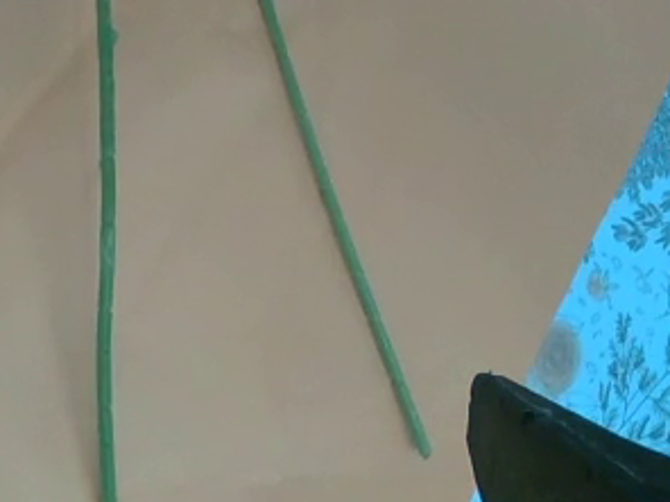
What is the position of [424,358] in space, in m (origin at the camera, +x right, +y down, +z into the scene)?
(0.041, 0.051, 0.433)

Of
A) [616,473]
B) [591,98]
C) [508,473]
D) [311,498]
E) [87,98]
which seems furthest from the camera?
[591,98]

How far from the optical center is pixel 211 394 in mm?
356

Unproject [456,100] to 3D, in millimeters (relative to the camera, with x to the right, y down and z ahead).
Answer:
(58, -74, 456)

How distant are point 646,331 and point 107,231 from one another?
0.344 m

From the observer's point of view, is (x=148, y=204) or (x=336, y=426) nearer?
(x=148, y=204)

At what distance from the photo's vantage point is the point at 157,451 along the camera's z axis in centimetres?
33.9

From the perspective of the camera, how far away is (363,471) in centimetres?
40.5

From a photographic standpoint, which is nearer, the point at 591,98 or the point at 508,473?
the point at 508,473

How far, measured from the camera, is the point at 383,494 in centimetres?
41.2

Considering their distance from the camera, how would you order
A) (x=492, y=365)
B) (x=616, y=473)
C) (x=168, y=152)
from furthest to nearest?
(x=492, y=365), (x=168, y=152), (x=616, y=473)

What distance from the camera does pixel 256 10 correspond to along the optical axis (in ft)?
1.249

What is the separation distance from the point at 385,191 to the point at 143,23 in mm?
139

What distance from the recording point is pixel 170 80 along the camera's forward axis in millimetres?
352

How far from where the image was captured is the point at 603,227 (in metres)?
0.525

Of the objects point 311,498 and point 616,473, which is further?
point 311,498

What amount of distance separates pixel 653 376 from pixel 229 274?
0.975 ft

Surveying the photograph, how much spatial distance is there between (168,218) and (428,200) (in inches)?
5.65

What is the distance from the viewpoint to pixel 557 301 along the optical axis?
19.55 inches

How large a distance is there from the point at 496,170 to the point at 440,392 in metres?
0.118

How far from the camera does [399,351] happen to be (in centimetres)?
42.3

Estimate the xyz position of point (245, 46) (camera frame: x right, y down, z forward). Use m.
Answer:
(-0.038, -0.086, 0.376)

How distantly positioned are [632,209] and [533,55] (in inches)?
4.49
